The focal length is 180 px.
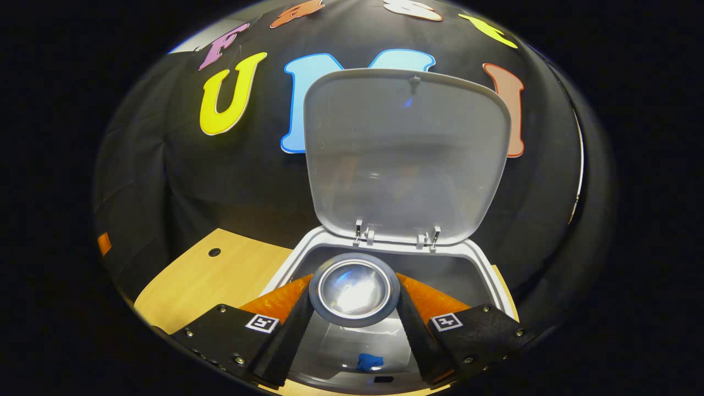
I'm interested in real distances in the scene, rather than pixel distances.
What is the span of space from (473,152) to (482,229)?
39.7 centimetres

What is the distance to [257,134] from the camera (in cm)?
37.2

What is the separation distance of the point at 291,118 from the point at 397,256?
1.215 ft

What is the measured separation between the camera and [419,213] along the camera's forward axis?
16.9 cm

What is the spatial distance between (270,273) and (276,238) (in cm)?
14.4

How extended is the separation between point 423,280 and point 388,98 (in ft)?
0.841

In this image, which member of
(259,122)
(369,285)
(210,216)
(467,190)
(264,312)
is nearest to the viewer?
(264,312)

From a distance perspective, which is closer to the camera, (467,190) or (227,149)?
(467,190)

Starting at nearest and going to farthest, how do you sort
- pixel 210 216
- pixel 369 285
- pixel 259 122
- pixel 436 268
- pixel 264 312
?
pixel 264 312
pixel 369 285
pixel 436 268
pixel 259 122
pixel 210 216

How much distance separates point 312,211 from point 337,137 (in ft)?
1.080

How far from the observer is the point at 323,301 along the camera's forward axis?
10.2 centimetres

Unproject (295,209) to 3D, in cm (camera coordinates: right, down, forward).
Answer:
(-15.5, 2.1, 45.7)

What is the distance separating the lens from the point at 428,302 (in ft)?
0.298

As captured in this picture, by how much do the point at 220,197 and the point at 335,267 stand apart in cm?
61.0

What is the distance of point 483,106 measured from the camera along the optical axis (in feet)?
0.318

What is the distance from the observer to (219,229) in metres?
0.625

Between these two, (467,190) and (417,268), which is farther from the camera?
(417,268)

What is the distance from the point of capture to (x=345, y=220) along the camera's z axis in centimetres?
19.5

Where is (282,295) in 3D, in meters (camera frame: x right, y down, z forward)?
(-0.050, 0.074, 0.101)

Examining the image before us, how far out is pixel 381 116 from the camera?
0.420ft

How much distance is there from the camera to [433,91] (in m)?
0.104

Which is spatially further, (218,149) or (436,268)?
(218,149)

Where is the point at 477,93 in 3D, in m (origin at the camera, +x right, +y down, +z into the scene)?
(0.106, -0.105, 0.092)
